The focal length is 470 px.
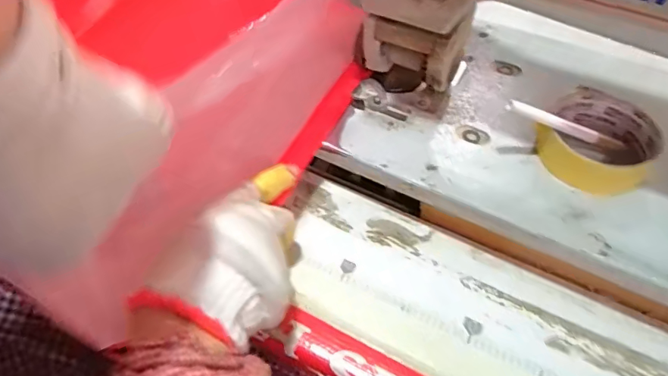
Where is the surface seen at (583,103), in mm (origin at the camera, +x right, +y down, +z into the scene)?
(205, -70, 393)

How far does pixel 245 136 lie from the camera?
0.39m

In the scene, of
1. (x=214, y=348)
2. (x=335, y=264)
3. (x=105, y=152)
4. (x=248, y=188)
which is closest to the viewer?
(x=105, y=152)

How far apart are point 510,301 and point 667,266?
103 mm

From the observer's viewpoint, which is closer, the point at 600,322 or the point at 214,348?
the point at 214,348

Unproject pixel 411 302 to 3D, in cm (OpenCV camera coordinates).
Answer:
(5.8, 8.5, 36.1)

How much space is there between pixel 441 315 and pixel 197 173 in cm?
21.2

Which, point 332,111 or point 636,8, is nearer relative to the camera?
point 636,8

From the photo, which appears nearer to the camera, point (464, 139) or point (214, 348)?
point (214, 348)

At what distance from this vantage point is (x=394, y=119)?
40.5 centimetres

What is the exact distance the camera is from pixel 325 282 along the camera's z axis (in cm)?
37.0

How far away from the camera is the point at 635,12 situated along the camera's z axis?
264mm

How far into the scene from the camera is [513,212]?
13.87 inches

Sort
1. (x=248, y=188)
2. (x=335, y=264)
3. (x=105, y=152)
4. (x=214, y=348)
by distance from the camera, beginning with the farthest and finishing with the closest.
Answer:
1. (x=335, y=264)
2. (x=248, y=188)
3. (x=214, y=348)
4. (x=105, y=152)

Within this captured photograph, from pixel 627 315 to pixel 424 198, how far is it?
0.17 meters

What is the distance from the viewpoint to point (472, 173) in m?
0.37

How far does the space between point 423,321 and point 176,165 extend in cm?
21.7

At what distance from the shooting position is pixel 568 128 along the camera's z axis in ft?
1.17

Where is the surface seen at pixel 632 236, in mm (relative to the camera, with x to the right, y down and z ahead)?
(205, 33, 332)

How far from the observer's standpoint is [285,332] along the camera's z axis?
0.34 metres

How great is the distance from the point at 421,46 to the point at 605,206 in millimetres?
179

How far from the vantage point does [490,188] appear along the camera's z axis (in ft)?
1.19

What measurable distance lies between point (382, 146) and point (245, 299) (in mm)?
172
